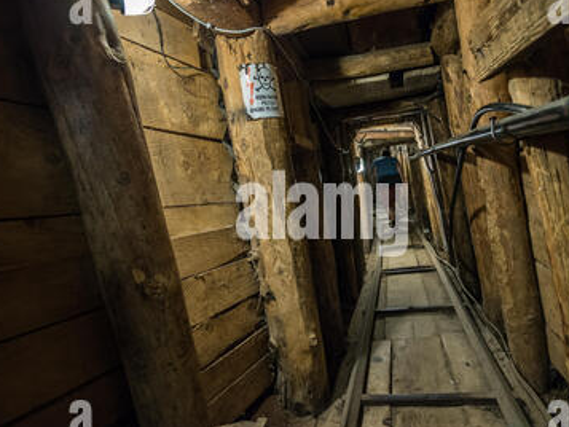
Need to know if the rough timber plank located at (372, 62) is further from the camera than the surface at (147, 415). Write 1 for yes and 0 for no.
1
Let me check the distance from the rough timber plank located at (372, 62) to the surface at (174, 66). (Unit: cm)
138.4 cm
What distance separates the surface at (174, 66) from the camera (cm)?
156.3 cm
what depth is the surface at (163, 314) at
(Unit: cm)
111.2 cm
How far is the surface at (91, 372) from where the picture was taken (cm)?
107.2 cm
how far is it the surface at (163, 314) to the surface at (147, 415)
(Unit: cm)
32.6 cm
